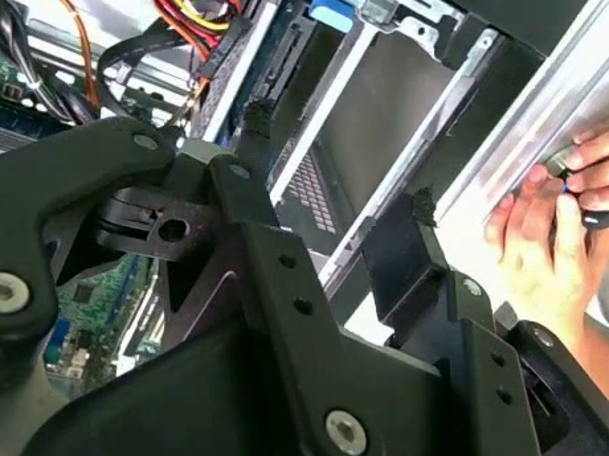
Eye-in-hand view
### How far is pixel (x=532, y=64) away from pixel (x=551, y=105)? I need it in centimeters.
24.8 centimeters.

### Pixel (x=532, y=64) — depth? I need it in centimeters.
20.7 centimeters.

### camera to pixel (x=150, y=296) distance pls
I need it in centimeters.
36.2 centimeters.

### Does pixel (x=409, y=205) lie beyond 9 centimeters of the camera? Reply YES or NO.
YES.

